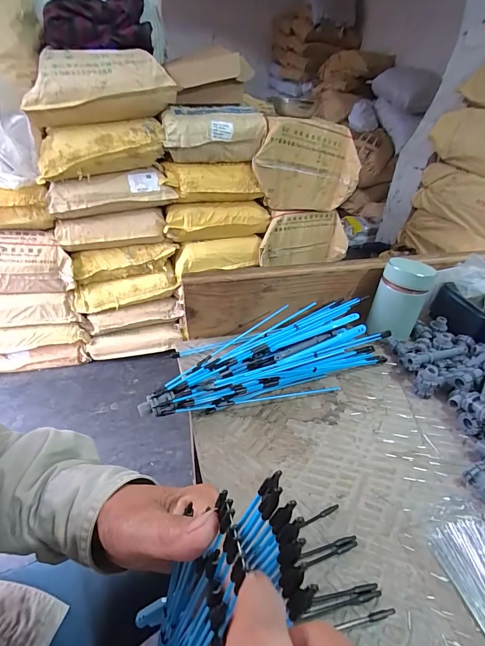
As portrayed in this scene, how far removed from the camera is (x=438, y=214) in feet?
5.999

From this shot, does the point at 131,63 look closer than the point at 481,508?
No

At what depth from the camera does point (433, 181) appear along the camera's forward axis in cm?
186.0

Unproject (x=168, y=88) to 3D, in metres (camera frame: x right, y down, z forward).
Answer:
(-0.233, -0.740, 1.054)

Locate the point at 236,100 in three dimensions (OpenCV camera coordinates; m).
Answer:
(-0.024, -0.827, 1.246)

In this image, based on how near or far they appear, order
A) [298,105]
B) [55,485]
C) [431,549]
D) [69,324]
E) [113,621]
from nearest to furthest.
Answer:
[55,485]
[431,549]
[113,621]
[298,105]
[69,324]

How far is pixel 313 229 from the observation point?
4.836 ft

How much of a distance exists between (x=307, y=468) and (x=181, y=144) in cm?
115.9

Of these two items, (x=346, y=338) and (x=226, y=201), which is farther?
(x=226, y=201)

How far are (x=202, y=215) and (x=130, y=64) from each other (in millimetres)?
512

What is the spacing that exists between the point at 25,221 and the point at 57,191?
0.156m

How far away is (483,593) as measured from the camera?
9.92 inches

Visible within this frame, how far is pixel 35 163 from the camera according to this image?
1074 mm

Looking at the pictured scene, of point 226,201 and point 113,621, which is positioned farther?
point 226,201

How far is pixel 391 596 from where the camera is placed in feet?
0.812

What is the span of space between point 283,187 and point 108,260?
29.15 inches

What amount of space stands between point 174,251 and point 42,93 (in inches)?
24.14

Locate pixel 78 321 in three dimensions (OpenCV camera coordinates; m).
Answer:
(-0.670, -0.004, 1.365)

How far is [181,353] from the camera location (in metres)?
0.448

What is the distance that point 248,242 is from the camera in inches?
56.96

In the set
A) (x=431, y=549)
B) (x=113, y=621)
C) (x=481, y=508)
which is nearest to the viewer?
(x=431, y=549)

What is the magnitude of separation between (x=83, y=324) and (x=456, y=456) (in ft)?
4.459

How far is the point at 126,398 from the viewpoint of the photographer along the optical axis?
1364 mm
